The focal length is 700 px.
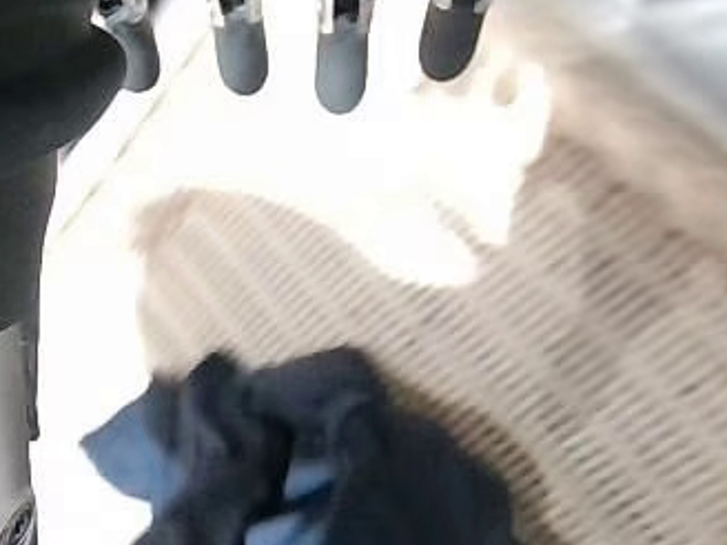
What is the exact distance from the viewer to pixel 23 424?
0.285ft

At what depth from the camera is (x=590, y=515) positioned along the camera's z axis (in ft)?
0.892

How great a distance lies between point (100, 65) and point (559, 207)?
0.252 m

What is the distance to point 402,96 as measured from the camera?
13.12 inches

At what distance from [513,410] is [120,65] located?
0.244 meters

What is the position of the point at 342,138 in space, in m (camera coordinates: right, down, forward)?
(-0.011, -0.066, 0.344)

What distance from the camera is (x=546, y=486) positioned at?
0.911 feet

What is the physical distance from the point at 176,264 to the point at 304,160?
0.300 feet

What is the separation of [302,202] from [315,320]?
0.199 feet

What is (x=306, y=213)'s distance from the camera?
0.343 meters

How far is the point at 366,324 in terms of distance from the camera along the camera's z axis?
0.316 m

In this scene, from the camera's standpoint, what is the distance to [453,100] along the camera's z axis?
32.3 cm

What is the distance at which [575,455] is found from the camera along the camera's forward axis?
0.277 metres

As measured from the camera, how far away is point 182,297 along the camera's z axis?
36.3 cm

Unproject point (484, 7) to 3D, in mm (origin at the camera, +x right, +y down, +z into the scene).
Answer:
(27, -61, 166)

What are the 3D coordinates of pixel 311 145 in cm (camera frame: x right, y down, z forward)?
(-2.6, -6.4, 35.0)
